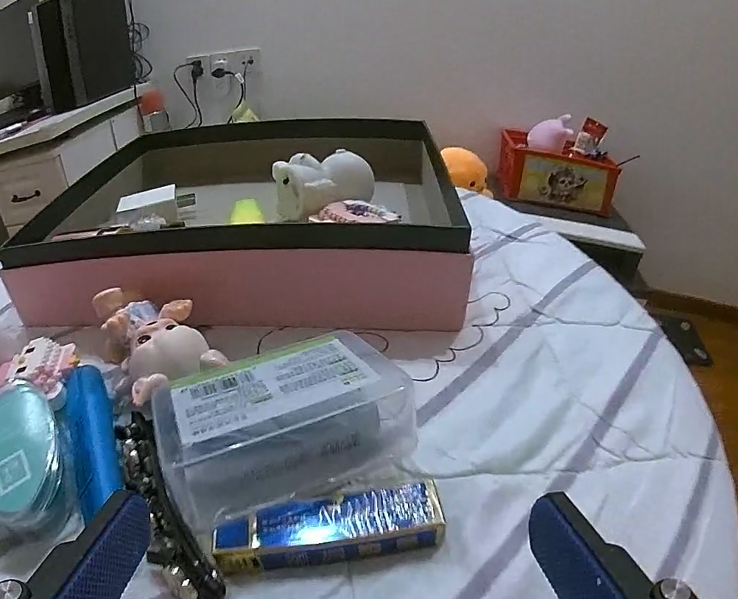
am i right that the spot at (110, 32) is further from camera than the spot at (454, 373)
A: No B: Yes
B: Yes
does the spot at (122, 400) sit closer to the lens than the spot at (99, 125) does
A: Yes B: No
A: Yes
Is the spot at (95, 454) nearer to the camera than the spot at (531, 289), or the other way round?
A: the spot at (531, 289) B: the spot at (95, 454)
B: the spot at (95, 454)
